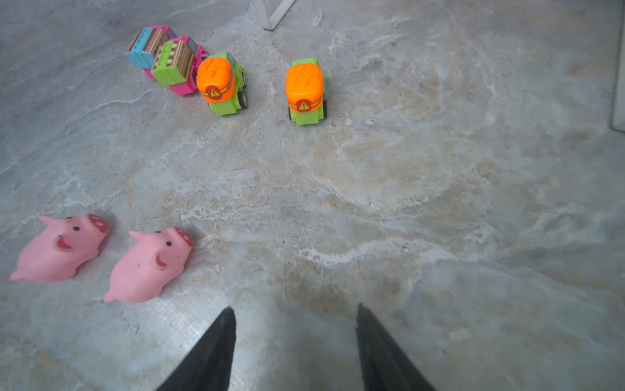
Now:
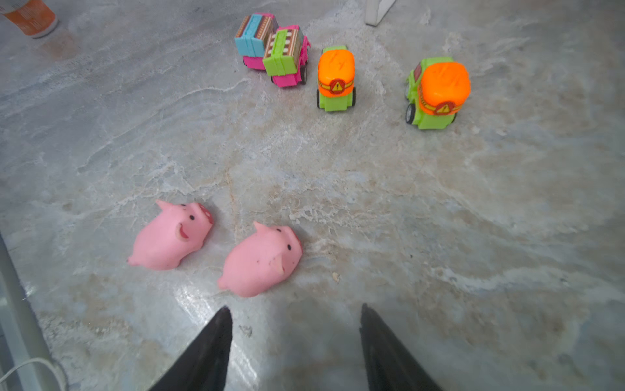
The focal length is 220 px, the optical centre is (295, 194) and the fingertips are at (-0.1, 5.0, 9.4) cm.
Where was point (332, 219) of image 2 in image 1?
[219, 216]
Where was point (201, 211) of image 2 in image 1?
[90, 222]
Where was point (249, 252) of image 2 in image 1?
[131, 256]
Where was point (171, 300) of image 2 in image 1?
[66, 310]
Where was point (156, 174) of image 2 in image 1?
[58, 190]
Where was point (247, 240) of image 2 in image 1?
[136, 244]
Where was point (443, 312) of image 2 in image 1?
[306, 287]
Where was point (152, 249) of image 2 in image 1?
[33, 263]
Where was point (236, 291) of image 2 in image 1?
[121, 294]
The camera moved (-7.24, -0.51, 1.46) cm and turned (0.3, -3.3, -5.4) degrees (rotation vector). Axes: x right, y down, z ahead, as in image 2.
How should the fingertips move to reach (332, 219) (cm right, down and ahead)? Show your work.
Match in image 1: (219, 216)
Lens distortion: small
With the camera's turn undone = (219, 216) rotated by (-0.3, 3.3, 5.4) degrees = (231, 210)
Shift in x = 231 - 332 = -101 px
Pixels from centre = 231 - 295 = -64 px
Depth = (focal length * move right - pixels from centre * move ahead) / shift = (220 * (-7.24) - (-64) * 1.46) / (-101) = (-1592.8 - (-93.44)) / (-101) = -1499.36 / (-101) = 14.8 cm
Right of the camera = (x - centre x) * depth / focal length = (332 - 295) * 14.8 / 220 = 2.5 cm
Down from the camera = (y - centre y) * depth / focal length = (219 - 194) * 14.8 / 220 = 1.7 cm
Offset = (right, down, depth) - fingertips = (2.5, 1.7, 14.8) - (-0.1, 5.0, 9.4) = (2.6, -3.3, 5.4) cm
Is that point where the fingertips would close? no
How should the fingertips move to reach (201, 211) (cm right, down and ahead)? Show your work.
Match in image 1: (90, 222)
Lens distortion: small
With the camera's turn undone = (90, 222) rotated by (-0.3, 3.3, 5.4) degrees = (111, 204)
Shift in x = 111 - 201 = -90 px
Pixels from centre = 111 - 295 = -184 px
Depth = (focal length * move right - pixels from centre * move ahead) / shift = (220 * (-7.24) - (-184) * 1.46) / (-90) = (-1592.8 - (-268.64)) / (-90) = -1324.16 / (-90) = 14.7 cm
Right of the camera = (x - centre x) * depth / focal length = (201 - 295) * 14.7 / 220 = -6.3 cm
Down from the camera = (y - centre y) * depth / focal length = (211 - 194) * 14.7 / 220 = 1.1 cm
Offset = (right, down, depth) - fingertips = (-6.3, 1.1, 14.7) - (-0.1, 5.0, 9.4) = (-6.2, -3.9, 5.3) cm
Is that point where the fingertips would close? no
